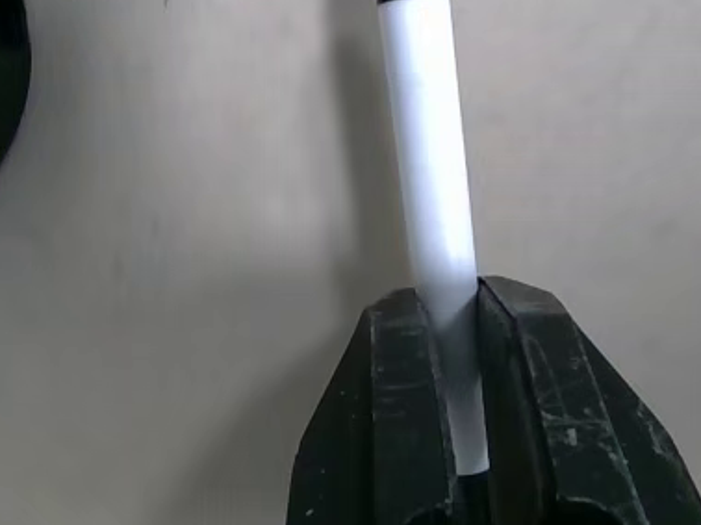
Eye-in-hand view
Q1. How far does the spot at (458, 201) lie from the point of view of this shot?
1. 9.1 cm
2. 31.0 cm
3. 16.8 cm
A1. 1

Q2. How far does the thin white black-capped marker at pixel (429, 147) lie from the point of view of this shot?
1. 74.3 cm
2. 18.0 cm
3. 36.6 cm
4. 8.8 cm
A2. 4

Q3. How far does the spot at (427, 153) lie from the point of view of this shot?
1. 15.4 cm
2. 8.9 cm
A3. 2

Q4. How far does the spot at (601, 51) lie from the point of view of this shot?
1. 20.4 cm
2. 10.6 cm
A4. 2

